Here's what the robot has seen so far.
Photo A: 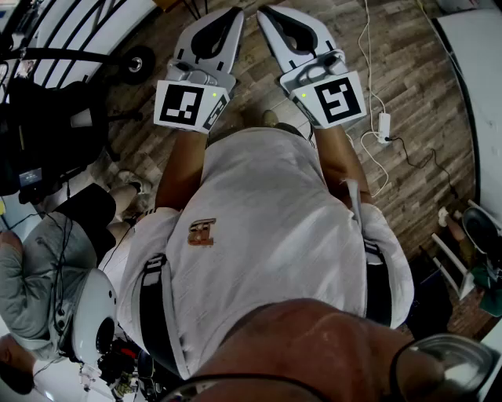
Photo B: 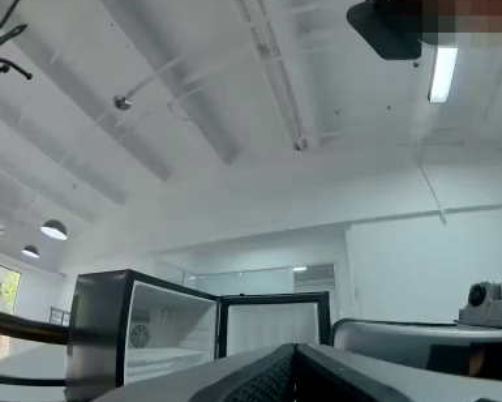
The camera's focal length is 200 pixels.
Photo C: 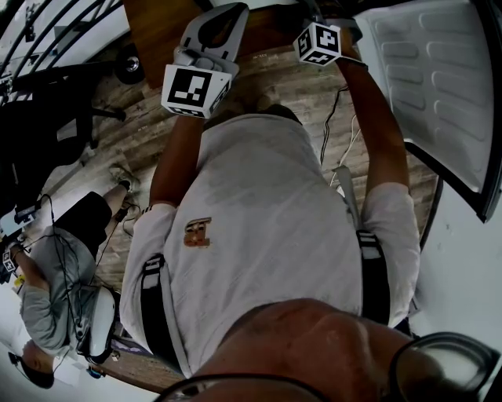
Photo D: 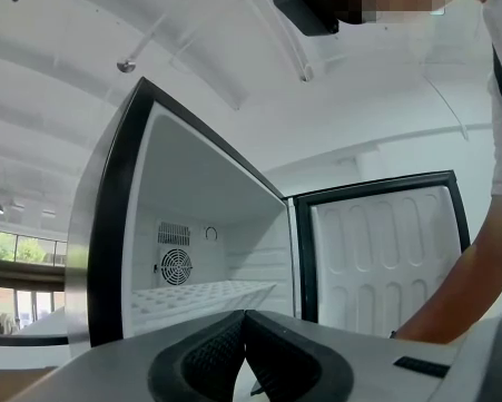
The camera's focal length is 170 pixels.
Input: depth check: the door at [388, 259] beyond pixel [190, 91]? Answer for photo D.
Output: No.
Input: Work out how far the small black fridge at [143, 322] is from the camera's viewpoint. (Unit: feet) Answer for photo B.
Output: Estimated at 2.2 feet.
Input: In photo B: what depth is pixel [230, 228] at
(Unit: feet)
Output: Estimated at 9.3 feet.
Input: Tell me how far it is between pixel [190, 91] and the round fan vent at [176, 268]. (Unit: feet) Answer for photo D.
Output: They're about 10.1 feet apart.
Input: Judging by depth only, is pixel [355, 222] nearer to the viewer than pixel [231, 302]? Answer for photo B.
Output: No.
